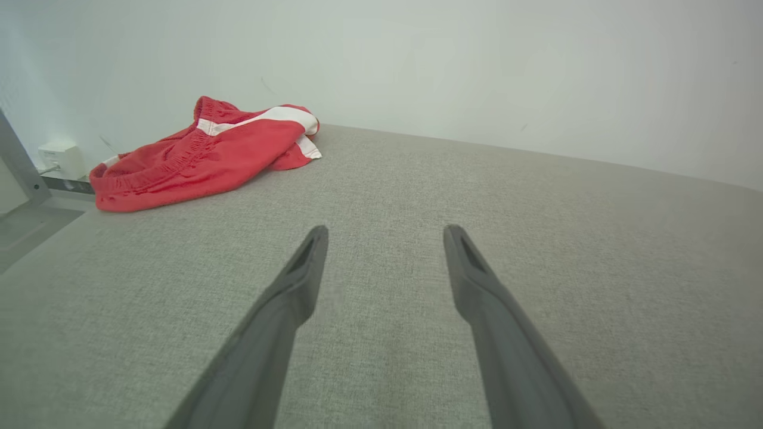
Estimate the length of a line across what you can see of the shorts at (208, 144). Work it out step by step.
Physical size ≈ 25.9 cm
Edges: (89, 175), (316, 118)
Size in pixels = sqrt((316 - 89)^2 + (175 - 118)^2) = 234 px
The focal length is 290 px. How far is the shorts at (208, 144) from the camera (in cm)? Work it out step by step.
Distance = focal length * physical size / size in pixels = 290 * 25.9 / 234 = 32.1 cm
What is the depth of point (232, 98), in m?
0.65
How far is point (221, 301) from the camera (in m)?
0.20
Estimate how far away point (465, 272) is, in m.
0.09
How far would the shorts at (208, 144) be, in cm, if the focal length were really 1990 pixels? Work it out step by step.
Distance = focal length * physical size / size in pixels = 1990 * 25.9 / 234 = 220.3 cm
